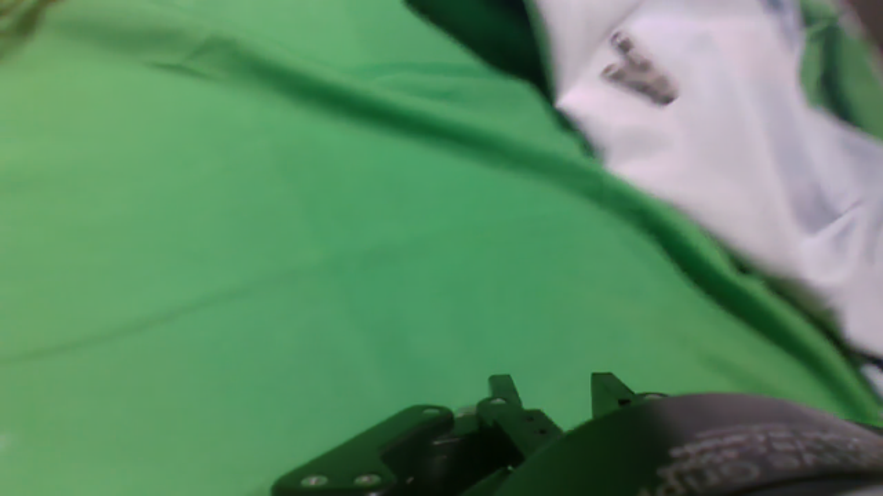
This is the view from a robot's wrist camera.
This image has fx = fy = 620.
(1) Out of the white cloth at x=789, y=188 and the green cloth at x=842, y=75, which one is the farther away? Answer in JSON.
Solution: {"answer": "green cloth"}
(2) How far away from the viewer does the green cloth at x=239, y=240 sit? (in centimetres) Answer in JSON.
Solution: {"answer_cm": 24.7}
